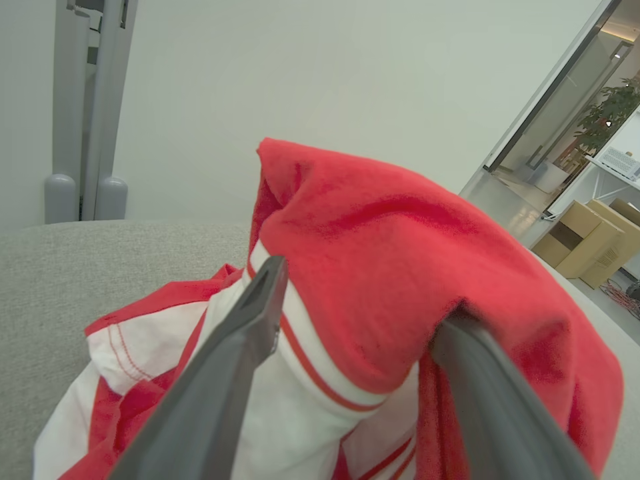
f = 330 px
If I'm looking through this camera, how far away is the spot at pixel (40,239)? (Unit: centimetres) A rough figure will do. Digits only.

28

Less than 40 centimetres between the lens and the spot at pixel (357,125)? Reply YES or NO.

NO

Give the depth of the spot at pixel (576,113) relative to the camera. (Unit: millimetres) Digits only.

3786

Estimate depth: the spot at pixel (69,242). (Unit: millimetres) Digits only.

287

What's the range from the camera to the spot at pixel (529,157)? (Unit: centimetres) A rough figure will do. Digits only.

423

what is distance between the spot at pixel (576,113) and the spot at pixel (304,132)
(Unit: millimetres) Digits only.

4676

